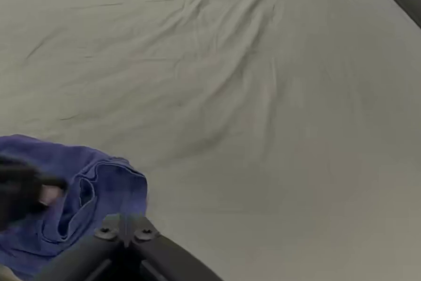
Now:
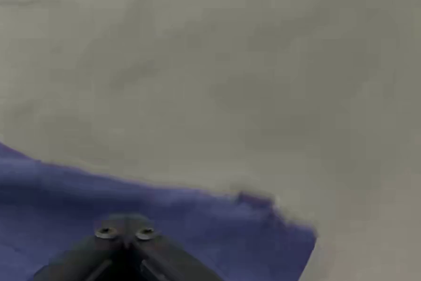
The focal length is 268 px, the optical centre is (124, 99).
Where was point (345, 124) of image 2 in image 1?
[107, 120]
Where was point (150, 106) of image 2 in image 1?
[13, 105]
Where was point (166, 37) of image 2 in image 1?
[35, 70]
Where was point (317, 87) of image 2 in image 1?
[100, 100]
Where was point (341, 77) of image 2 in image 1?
[119, 95]
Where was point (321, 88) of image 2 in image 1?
[102, 100]
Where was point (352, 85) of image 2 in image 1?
[124, 99]
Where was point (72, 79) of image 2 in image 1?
out of view
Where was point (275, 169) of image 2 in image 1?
[59, 138]
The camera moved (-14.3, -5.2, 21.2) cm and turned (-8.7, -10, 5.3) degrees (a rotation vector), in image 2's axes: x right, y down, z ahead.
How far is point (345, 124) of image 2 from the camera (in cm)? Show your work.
Same point in image 1: (107, 120)
Lens distortion: too large to triangulate
Depth by eye ≈ 17.7 cm
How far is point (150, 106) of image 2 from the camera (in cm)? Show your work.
Same point in image 1: (13, 105)
Lens distortion: too large to triangulate
Depth by eye ≈ 26.5 cm
